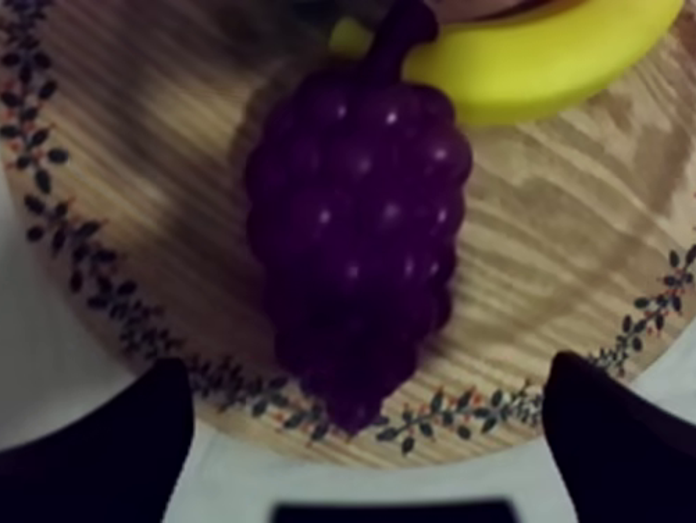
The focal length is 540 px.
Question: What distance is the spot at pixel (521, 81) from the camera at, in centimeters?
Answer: 15.2 cm.

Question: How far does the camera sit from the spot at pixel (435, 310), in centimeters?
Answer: 15.8 cm.

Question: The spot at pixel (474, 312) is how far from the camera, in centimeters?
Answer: 20.7 cm.

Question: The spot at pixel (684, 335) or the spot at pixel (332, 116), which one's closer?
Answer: The spot at pixel (332, 116).

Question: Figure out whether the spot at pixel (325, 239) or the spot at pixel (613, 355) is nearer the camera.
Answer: The spot at pixel (325, 239).

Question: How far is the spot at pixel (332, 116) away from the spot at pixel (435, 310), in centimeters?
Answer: 6.4 cm.

